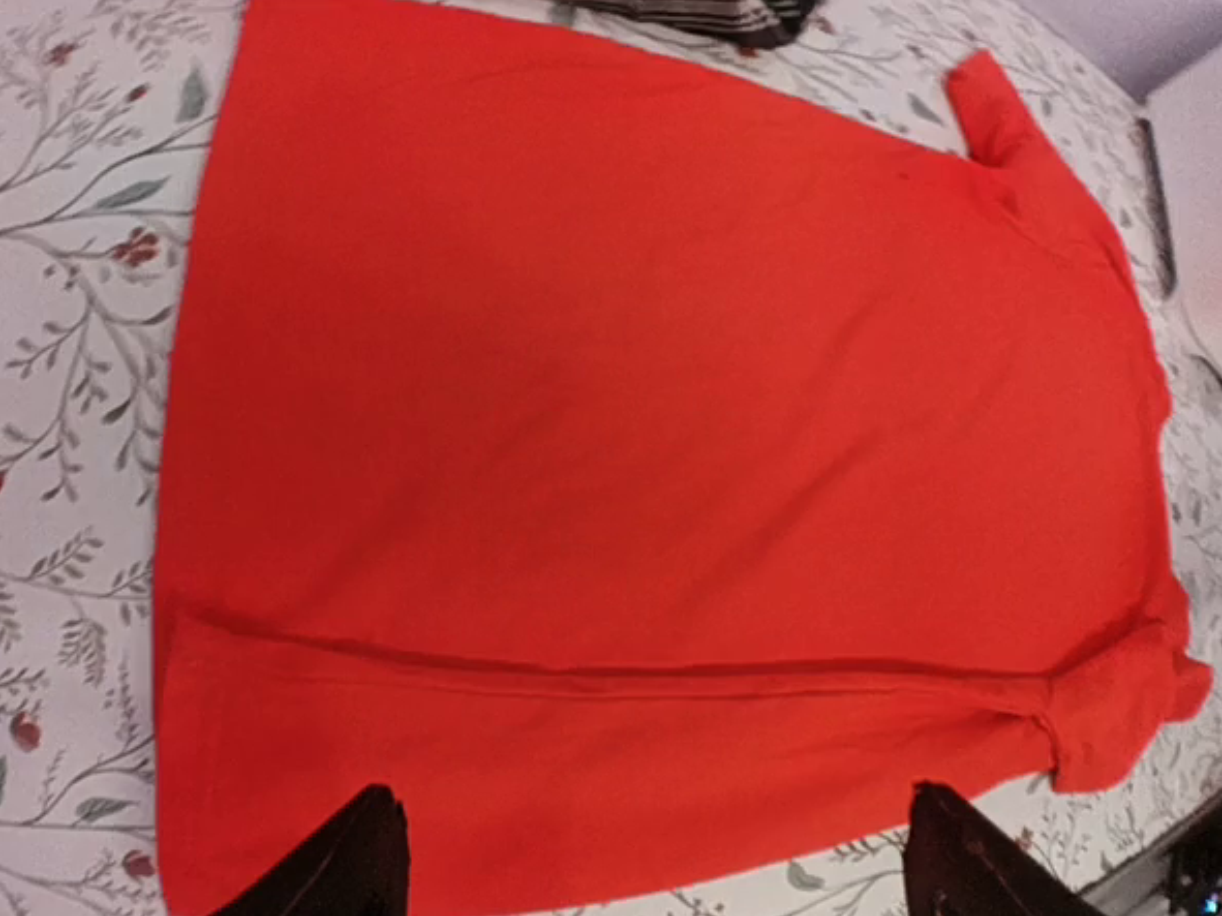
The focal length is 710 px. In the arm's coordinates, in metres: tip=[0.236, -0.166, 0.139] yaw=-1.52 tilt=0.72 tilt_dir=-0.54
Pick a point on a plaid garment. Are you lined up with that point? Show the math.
Plaid garment: pixel (749, 13)
Spot straight below the gripper: (472, 680)
Error right in the image ≈ 0.100 m
Error up in the image ≈ 0.277 m
Image right, in the arm's axes = (cos(yaw), sin(yaw)) = (cos(-1.52), sin(-1.52)) = (0.051, -0.999)
Image up, in the arm's axes = (-sin(yaw), cos(yaw)) = (0.999, 0.051)
Move = error right × image right + error up × image up = 0.100 × (0.051, -0.999) + 0.277 × (0.999, 0.051) = (0.282, -0.086) m
New position = tip + move = (0.236, -0.166) + (0.282, -0.086) = (0.518, -0.252) m
Length of the move = √(0.282² + (-0.086)²) = 0.295 m
Lined up (within 0.02 m)? 0.295 ≥ 0.02, so no
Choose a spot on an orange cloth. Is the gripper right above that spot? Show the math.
Orange cloth: pixel (662, 466)
Spot straight below the gripper: (472, 680)
Error right in the image ≈ 0.069 m
Error up in the image ≈ 0.074 m
Image right, in the arm's axes = (cos(yaw), sin(yaw)) = (cos(-1.52), sin(-1.52)) = (0.051, -0.999)
Image up, in the arm's axes = (-sin(yaw), cos(yaw)) = (0.999, 0.051)
Move = error right × image right + error up × image up = 0.069 × (0.051, -0.999) + 0.074 × (0.999, 0.051) = (0.077, -0.065) m
New position = tip + move = (0.236, -0.166) + (0.077, -0.065) = (0.313, -0.231) m
Length of the move = √(0.077² + (-0.065)²) = 0.101 m
Lined up (within 0.02 m)? 0.101 ≥ 0.02, so no
